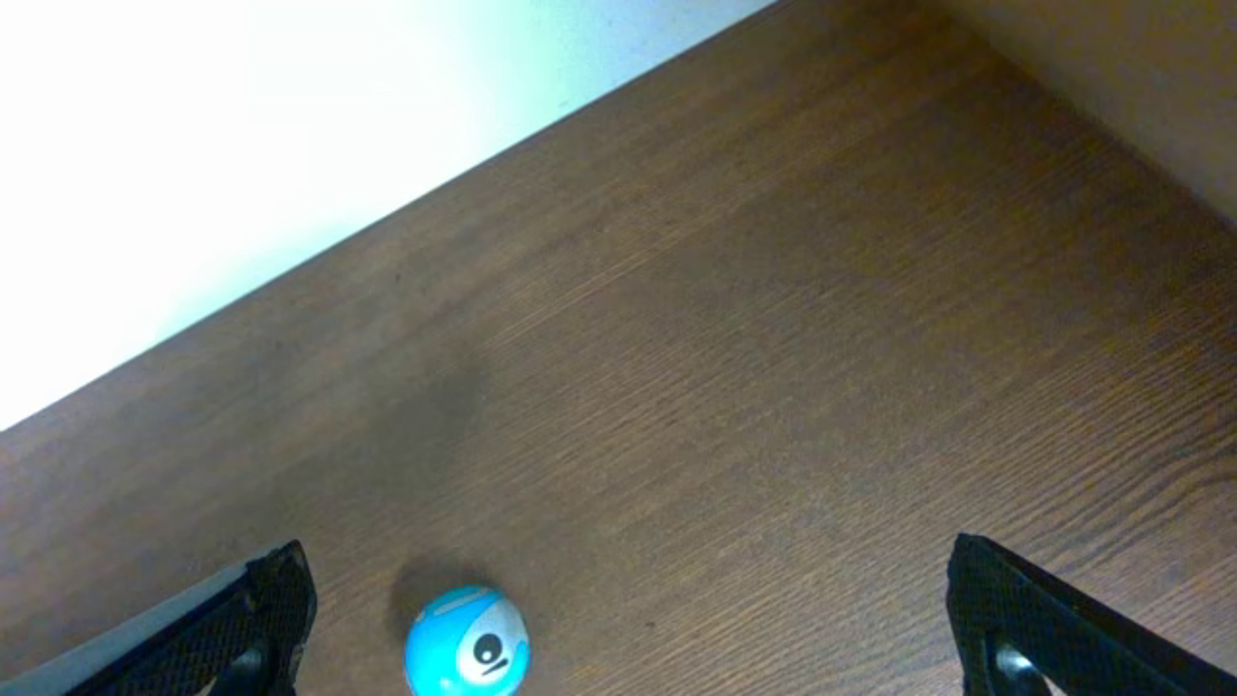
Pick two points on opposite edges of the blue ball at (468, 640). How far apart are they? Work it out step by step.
Physical size ≈ 5.6 cm
Endpoints: (408, 640), (528, 640)
Apparent size = 528 − 408 = 120 px
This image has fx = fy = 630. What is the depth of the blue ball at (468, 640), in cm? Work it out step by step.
Distance = focal length × physical size / apparent size = 630 × 5.6 / 120 = 29.4 cm
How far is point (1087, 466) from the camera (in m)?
0.32
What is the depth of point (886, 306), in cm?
37.3
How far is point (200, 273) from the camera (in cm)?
43.0
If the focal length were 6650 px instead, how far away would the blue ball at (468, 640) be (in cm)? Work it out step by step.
Distance = focal length × physical size / apparent size = 6650 × 5.6 / 120 = 310.3 cm
